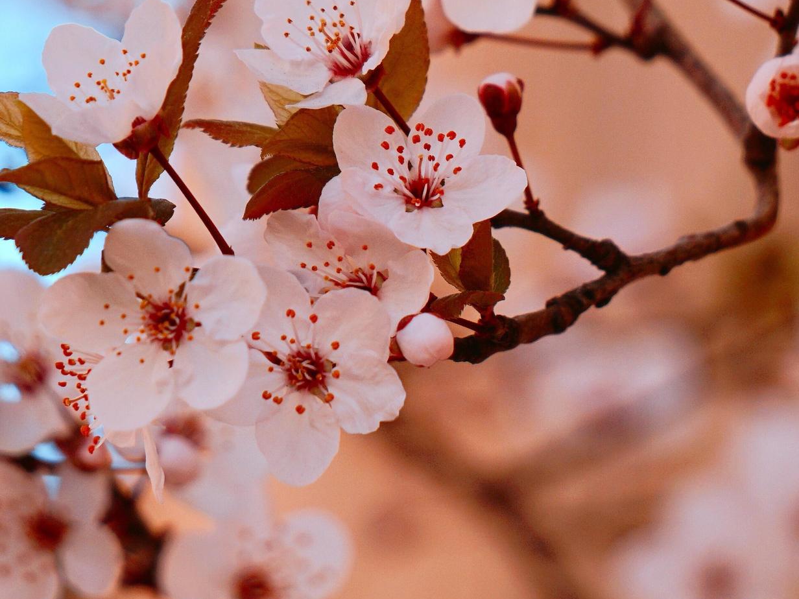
Planning a pinch grasp: is the open blossom facing camera at (155, 325) narrower than the 0.33 inches finger gap? (Y/N)
N.
